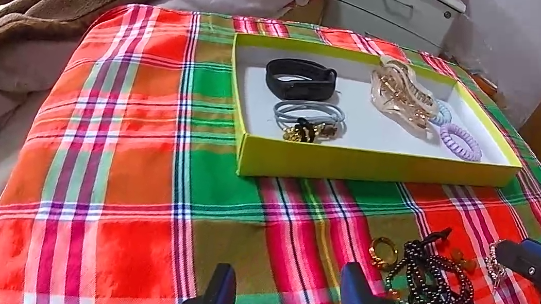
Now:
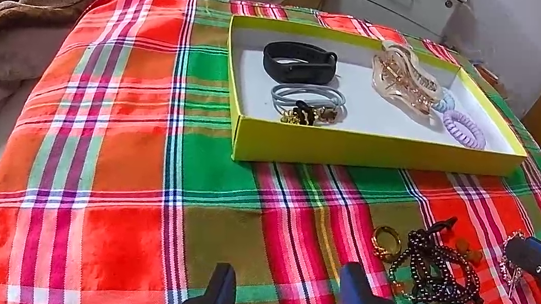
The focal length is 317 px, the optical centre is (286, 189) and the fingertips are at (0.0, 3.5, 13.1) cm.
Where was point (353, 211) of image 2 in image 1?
[352, 223]
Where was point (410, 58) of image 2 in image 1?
[407, 74]
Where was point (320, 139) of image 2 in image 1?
[321, 155]
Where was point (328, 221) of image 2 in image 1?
[328, 233]
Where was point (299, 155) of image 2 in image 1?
[301, 170]
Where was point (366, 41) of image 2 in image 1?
[365, 57]
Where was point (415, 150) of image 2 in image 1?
[412, 164]
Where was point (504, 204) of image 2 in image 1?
[499, 214]
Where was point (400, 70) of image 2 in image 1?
[398, 85]
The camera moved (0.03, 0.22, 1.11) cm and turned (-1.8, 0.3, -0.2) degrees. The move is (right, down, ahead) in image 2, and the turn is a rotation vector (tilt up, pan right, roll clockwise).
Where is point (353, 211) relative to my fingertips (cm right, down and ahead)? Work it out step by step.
Same point in image 1: (352, 223)
Lens distortion: small
With the camera's turn undone = (352, 223) rotated by (1.8, -0.3, 0.2) degrees = (350, 213)
Disparity in x = 350 - 353 = -3 px, too small to triangulate
Depth ≈ 18.7 cm
Right of the camera = (x - centre x) × depth / focal length = (353 - 286) × 18.7 / 317 = 4.0 cm
Down from the camera = (y - centre y) × depth / focal length = (211 - 189) × 18.7 / 317 = 1.3 cm
From the fingertips = (right, down, depth) - fingertips = (4.0, 1.3, 18.7) - (0.0, 3.5, 13.1) = (4.0, -2.2, 5.6) cm
Between the fingers? no
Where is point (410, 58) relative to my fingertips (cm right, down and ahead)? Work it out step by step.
Same point in image 1: (407, 74)
Lens distortion: too large to triangulate
Depth ≈ 28.5 cm
Right of the camera ≈ 12.6 cm
Down from the camera ≈ -13.3 cm
From the fingertips = (right, down, depth) - fingertips = (12.6, -13.3, 28.5) - (0.0, 3.5, 13.1) = (12.6, -16.8, 15.4) cm
Between the fingers? no
